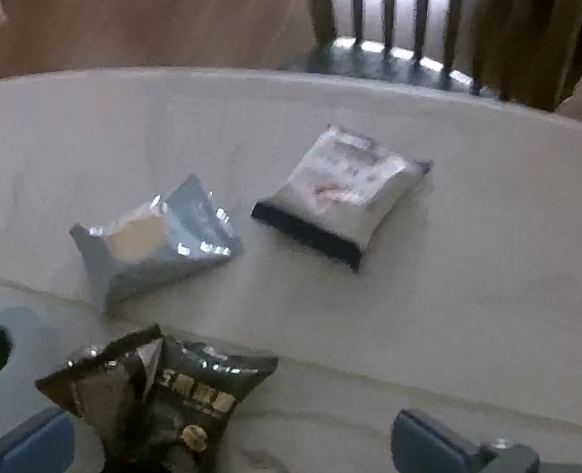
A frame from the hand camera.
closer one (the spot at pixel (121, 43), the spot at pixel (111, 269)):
The spot at pixel (111, 269)
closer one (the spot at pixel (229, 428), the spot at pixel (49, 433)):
The spot at pixel (49, 433)
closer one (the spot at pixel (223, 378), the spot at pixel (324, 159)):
The spot at pixel (223, 378)
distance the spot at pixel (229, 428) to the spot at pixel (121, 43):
174 centimeters
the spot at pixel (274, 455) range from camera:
23 centimeters
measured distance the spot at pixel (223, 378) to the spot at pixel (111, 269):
9 centimeters
